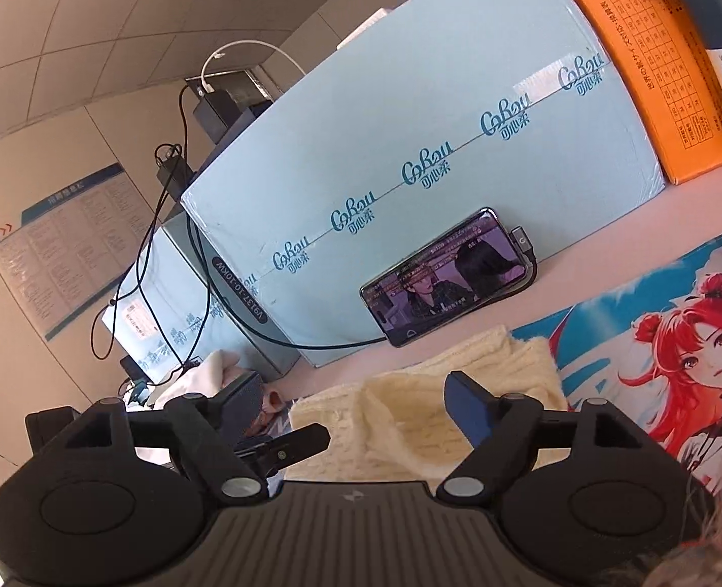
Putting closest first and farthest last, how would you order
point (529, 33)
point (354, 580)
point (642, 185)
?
point (354, 580) < point (529, 33) < point (642, 185)

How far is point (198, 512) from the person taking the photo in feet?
0.16

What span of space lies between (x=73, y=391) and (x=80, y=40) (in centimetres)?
214.1

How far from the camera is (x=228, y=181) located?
15.20 inches

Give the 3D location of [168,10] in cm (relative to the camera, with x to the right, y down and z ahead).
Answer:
(-134.8, -199.3, 185.1)

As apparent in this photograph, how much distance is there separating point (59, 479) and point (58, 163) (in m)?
2.87

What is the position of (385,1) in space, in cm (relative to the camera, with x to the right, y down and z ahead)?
(27.2, -299.6, 304.6)

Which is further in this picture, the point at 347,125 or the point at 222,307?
the point at 222,307

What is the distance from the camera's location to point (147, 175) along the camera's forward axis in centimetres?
246.3

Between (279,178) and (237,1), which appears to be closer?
(279,178)

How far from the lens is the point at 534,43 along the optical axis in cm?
25.4

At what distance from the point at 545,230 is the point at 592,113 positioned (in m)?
0.12

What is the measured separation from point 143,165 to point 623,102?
3025 mm

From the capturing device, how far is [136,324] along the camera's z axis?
66.7 centimetres

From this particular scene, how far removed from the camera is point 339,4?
10.513 ft

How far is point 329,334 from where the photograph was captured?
450 millimetres

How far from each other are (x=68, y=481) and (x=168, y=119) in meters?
3.52

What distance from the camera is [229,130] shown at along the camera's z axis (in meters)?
0.42

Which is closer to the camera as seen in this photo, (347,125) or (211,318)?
(347,125)

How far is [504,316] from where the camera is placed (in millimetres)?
321

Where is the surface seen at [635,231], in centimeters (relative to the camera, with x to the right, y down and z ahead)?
(24.9, -5.4, 27.3)

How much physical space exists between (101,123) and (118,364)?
1.86 meters

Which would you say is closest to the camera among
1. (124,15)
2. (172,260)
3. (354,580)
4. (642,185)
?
(354,580)
